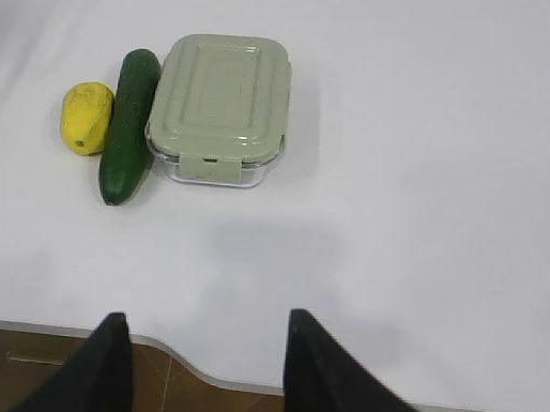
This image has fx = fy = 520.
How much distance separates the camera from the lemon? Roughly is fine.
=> ~432 mm
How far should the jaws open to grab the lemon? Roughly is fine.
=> ~37 mm
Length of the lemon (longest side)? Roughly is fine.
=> ~62 mm
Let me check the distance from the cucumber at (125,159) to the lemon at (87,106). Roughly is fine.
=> ~60 mm
